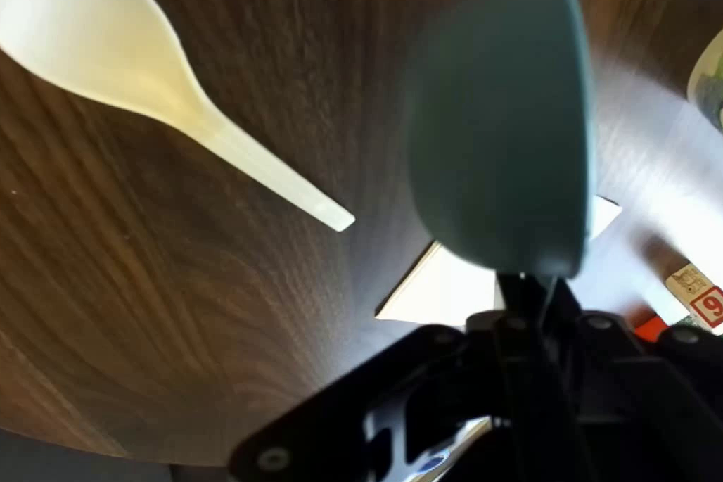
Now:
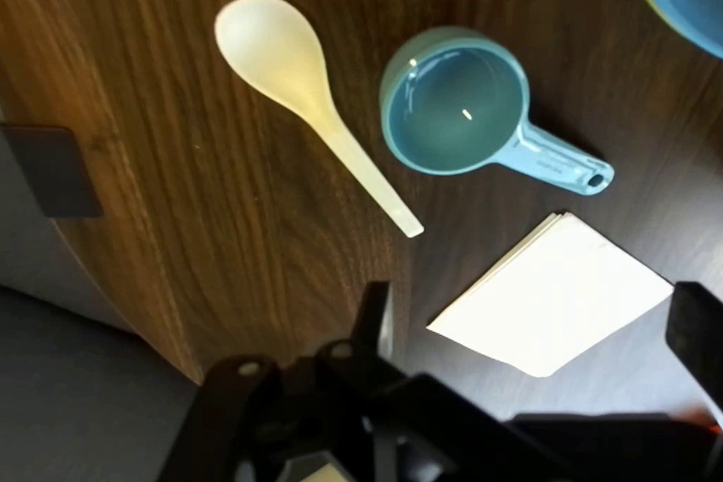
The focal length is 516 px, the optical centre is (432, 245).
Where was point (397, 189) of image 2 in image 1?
[313, 181]
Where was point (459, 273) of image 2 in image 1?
[402, 253]
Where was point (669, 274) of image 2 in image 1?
[614, 195]
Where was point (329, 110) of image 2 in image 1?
[201, 103]
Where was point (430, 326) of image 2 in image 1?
[379, 315]
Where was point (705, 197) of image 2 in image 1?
[647, 109]
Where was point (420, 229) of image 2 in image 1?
[350, 219]
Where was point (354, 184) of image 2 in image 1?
[256, 187]
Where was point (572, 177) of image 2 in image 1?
hidden
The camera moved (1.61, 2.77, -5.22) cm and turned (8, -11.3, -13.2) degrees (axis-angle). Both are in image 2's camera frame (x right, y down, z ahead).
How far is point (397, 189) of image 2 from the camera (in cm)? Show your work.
Same point in image 1: (313, 181)
Lens distortion: small
With the camera's turn undone = (313, 181) rotated by (-8, 11.3, 13.2) degrees = (426, 240)
Shift in y = 240 - 189 = 51 px
Pixels from centre = 240 - 245 = -5 px
Depth = (focal length * move down - pixels from centre * move ahead) / shift = (516 * 2.77 - (-5) * (-5.22)) / 51 = (1429.32 - 26.1) / 51 = 1403.22 / 51 = 27.5 cm
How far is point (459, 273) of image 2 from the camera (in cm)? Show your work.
Same point in image 1: (402, 253)
Lens distortion: small
With the camera's turn undone = (402, 253) rotated by (-8, 11.3, 13.2) degrees = (494, 330)
Shift in y = 330 - 273 = 57 px
Pixels from centre = 330 - 245 = 85 px
Depth = (focal length * move down - pixels from centre * move ahead) / shift = (516 * 2.77 - 85 * (-5.22)) / 57 = (1429.32 - (-443.7)) / 57 = 1873.02 / 57 = 32.9 cm
